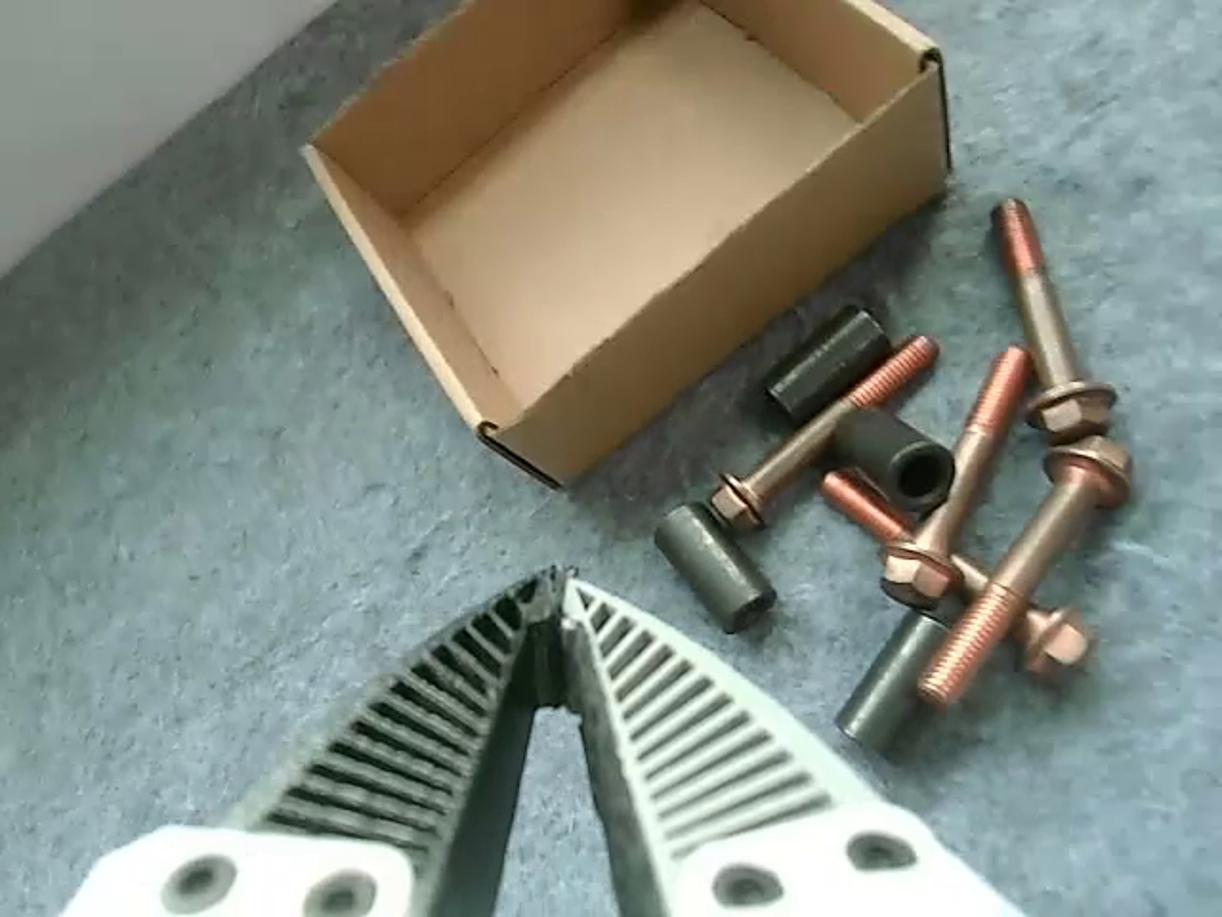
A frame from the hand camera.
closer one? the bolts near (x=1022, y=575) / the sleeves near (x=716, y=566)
the bolts
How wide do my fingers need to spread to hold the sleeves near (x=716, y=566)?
1.7 centimeters
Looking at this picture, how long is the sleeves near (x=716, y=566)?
3.5 centimeters
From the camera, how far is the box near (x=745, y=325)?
25.5 centimeters
